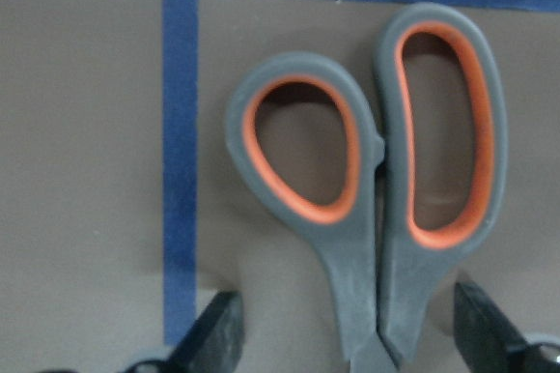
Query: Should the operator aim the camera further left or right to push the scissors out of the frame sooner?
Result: left
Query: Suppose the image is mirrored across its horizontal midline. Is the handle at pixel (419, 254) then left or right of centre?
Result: right
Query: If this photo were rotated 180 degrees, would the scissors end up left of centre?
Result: yes
